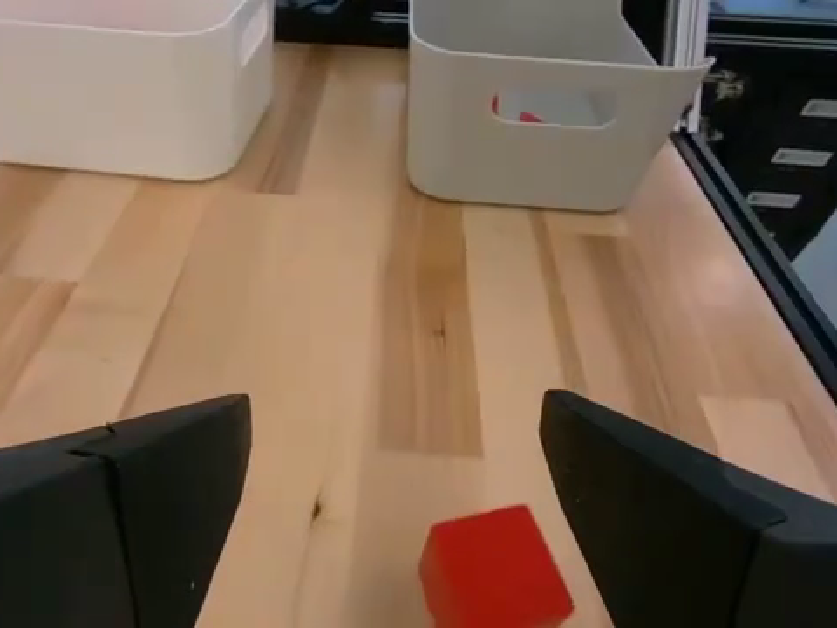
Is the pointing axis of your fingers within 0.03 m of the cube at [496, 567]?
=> nope
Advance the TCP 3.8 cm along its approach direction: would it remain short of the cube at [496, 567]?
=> nope
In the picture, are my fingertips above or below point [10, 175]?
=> below
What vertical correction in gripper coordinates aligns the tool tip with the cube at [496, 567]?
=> 0.055 m down
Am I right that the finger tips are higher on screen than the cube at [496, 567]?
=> yep
